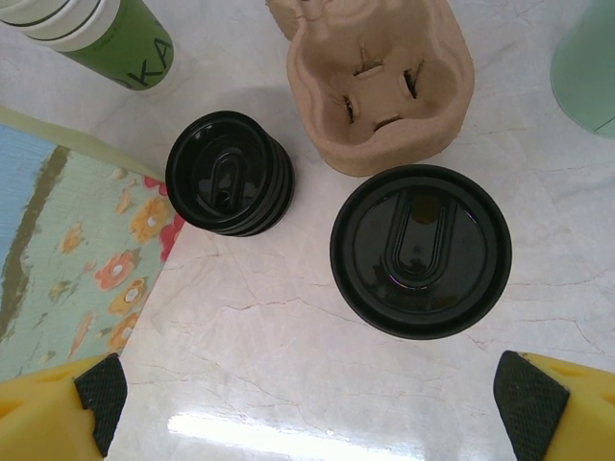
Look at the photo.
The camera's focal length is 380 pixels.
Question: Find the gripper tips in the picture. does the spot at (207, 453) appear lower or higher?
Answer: lower

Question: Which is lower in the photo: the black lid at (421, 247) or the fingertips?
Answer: the fingertips

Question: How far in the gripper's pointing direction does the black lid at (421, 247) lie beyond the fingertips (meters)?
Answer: 0.092 m

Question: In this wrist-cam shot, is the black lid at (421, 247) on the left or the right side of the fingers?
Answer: right

